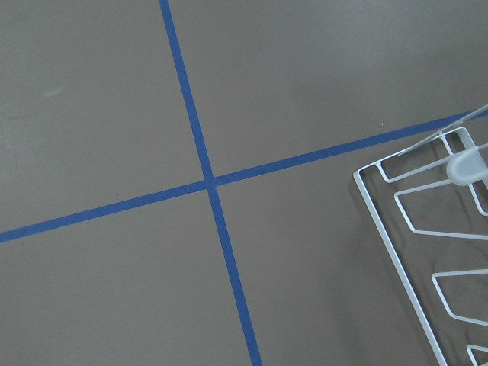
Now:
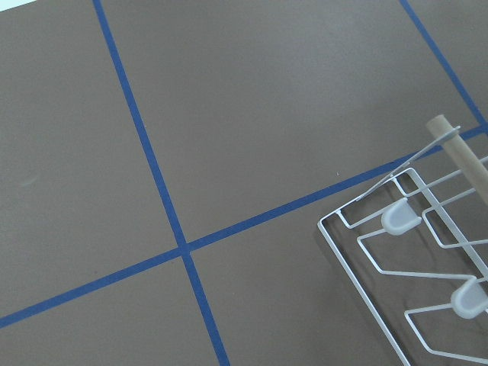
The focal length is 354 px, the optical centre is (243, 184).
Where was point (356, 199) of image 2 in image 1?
[399, 153]
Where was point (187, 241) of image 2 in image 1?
[215, 175]
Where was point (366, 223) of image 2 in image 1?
[405, 179]
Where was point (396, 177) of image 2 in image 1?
[445, 135]
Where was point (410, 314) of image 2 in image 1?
[437, 277]
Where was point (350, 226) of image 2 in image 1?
[389, 180]
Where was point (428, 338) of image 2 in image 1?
[452, 302]
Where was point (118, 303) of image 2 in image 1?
[138, 228]
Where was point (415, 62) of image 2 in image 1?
[485, 12]
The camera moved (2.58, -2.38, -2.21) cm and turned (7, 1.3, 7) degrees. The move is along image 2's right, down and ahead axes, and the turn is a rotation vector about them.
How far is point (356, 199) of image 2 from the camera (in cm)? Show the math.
Match in image 1: (399, 153)
Lens distortion: small
Without the rotation = (399, 153) rotated by (-7, -1.3, -7) degrees = (386, 178)
Shift in x = 386 − 356 = 30 px
Pixels from centre = 386 − 243 = 143 px
Depth = (focal length × move right − pixels from centre × move ahead) ÷ shift = (354 × 2.58 − 143 × (-2.21)) ÷ 30 = (913.32 − (-316.03)) ÷ 30 = 1229.35 ÷ 30 = 41.0 cm
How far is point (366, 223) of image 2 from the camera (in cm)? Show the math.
Match in image 1: (405, 179)
Lens distortion: small
Without the rotation = (405, 179) rotated by (-7, -1.3, -7) degrees = (397, 203)
Shift in x = 397 − 366 = 31 px
Pixels from centre = 397 − 243 = 154 px
Depth = (focal length × move right − pixels from centre × move ahead) ÷ shift = (354 × 2.58 − 154 × (-2.21)) ÷ 31 = (913.32 − (-340.34)) ÷ 31 = 1253.66 ÷ 31 = 40.4 cm
